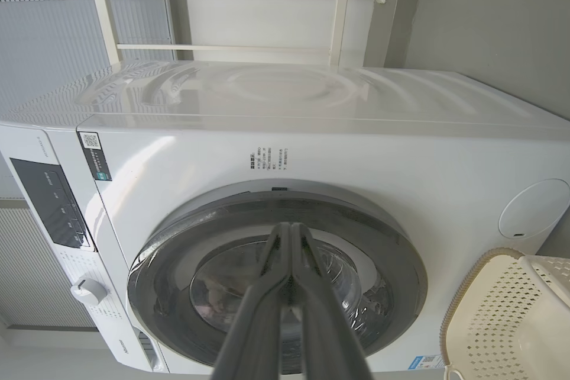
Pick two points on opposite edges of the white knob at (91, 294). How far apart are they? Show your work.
Actual size ≈ 5.2 cm
Edge pixels: (77, 280), (99, 302)
Size in the image = √((99 - 77)² + (302 - 280)²) = 31 px
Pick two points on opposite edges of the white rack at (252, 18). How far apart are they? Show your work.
Actual size ≈ 80.1 cm
Edge pixels: (99, 18), (345, 18)
Size in the image = 345 - 99 = 246 px
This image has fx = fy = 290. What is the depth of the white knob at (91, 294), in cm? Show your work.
Distance = focal length × actual size / size in the image = 290 × 5.2 / 31 = 48.6 cm
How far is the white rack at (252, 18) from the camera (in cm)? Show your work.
Distance = focal length × actual size / size in the image = 290 × 80.1 / 246 = 94.4 cm
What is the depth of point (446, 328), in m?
0.507
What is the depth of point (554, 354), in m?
0.447
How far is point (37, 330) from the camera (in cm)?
171.6
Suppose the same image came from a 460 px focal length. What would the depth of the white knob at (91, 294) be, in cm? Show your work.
Distance = focal length × actual size / size in the image = 460 × 5.2 / 31 = 77.2 cm
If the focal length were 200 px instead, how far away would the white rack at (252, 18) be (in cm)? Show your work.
Distance = focal length × actual size / size in the image = 200 × 80.1 / 246 = 65.1 cm
